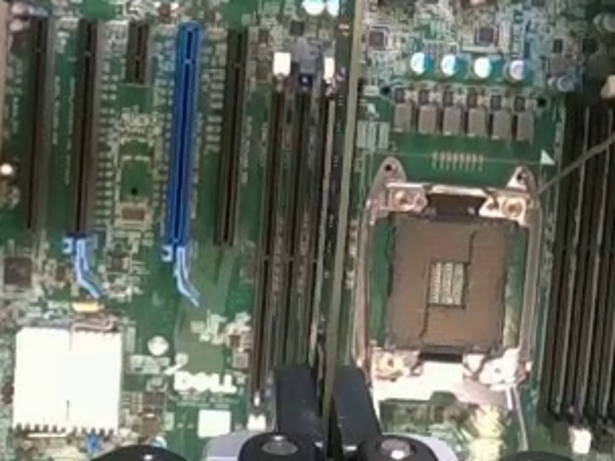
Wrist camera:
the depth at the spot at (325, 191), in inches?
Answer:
13.2 inches
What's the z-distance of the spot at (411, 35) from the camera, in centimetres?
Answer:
33.1 centimetres
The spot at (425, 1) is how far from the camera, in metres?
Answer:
0.330 metres
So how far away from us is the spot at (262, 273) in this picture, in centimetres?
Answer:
33.7 centimetres
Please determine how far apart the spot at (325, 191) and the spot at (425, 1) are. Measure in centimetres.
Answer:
8.9 centimetres
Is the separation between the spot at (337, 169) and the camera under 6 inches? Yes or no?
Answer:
no
